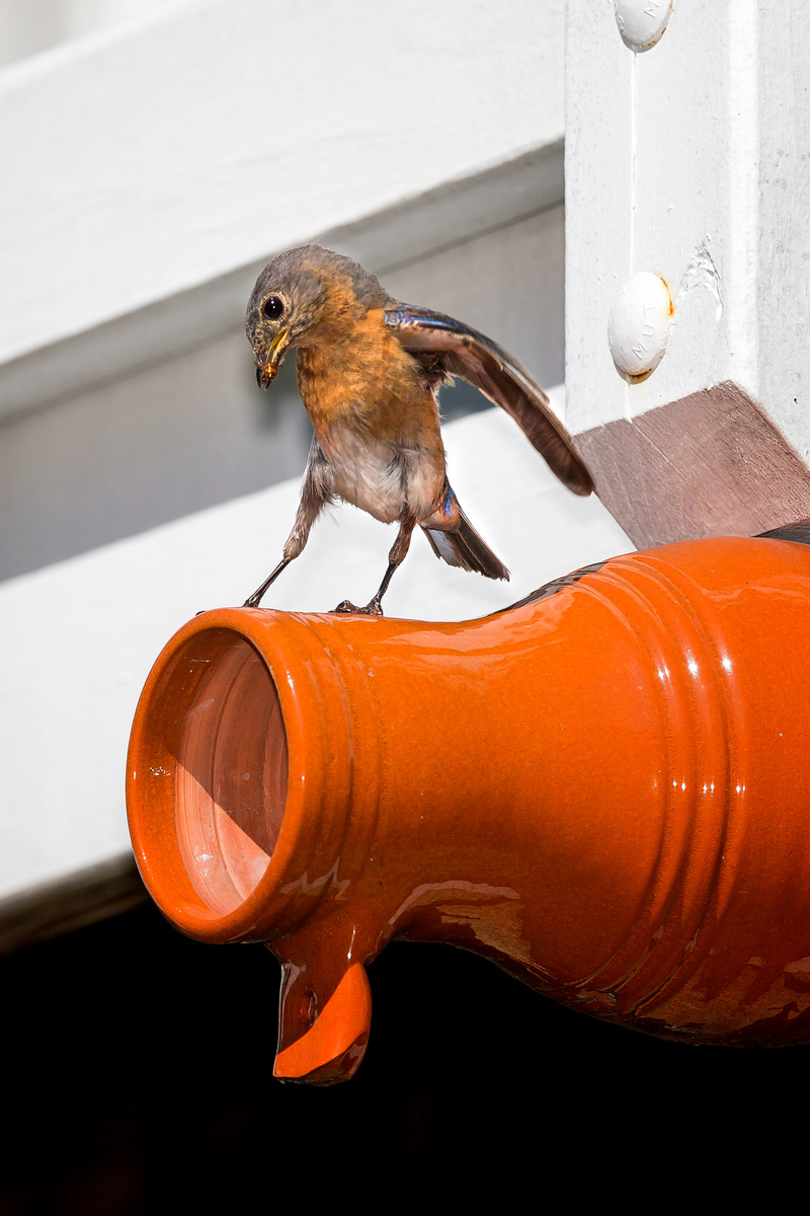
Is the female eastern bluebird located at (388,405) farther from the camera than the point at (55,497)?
no
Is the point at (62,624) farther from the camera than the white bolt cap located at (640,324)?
yes
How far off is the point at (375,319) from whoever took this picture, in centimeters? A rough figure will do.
67 centimeters.
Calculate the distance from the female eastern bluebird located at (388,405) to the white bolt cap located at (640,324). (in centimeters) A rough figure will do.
About 13 centimeters, straight-line.
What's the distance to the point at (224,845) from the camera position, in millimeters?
Looks like 613 millimeters.
